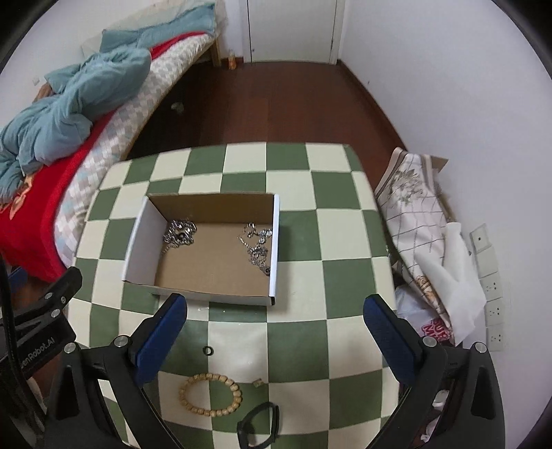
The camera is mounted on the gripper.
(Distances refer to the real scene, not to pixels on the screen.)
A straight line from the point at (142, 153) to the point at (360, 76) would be 170 cm long.
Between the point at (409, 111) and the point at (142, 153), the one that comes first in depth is the point at (409, 111).
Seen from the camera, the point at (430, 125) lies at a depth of 69 cm.
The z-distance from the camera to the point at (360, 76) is 127 cm.
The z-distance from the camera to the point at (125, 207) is 33 cm.
